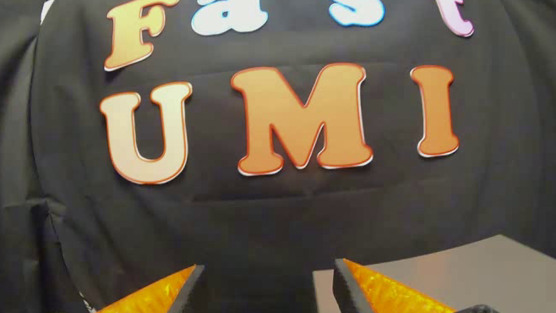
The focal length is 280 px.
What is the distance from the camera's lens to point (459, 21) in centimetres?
85.7

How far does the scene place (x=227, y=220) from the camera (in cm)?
83.2

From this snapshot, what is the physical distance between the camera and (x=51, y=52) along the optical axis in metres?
0.849

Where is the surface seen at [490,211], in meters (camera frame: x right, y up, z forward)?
(0.867, -0.252, 0.862)

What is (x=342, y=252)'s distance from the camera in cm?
83.7

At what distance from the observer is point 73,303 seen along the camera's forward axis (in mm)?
691

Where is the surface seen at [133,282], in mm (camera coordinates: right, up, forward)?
(-556, -560, 866)

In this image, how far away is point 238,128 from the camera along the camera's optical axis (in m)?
0.824

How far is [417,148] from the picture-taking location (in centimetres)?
84.2

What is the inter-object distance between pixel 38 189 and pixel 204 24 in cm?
92.0

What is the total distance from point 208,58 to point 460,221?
1121 mm

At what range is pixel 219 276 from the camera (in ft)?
2.758

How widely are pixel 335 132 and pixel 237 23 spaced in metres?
0.546

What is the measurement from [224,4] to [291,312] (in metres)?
1.302

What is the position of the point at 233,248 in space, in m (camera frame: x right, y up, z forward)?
(-0.141, -0.337, 0.836)

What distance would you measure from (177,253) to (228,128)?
513mm

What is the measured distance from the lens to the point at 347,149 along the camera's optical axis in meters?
0.824

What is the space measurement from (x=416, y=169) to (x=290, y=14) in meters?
0.745
